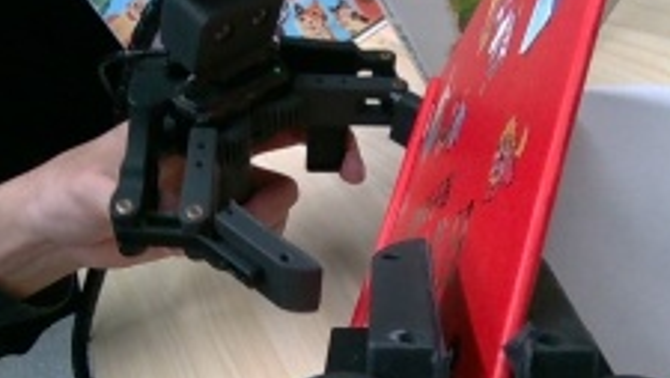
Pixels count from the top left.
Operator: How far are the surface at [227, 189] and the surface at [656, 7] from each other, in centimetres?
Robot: It's about 26.4 cm.
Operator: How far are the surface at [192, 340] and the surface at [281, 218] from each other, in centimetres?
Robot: It's about 10.3 cm.
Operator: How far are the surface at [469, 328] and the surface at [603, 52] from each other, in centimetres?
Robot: It's about 31.0 cm.
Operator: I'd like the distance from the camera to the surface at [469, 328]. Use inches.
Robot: Maybe 3.4 in.
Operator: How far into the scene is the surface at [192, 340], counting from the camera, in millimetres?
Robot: Estimated at 366 mm.
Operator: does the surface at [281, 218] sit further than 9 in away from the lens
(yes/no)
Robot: Yes
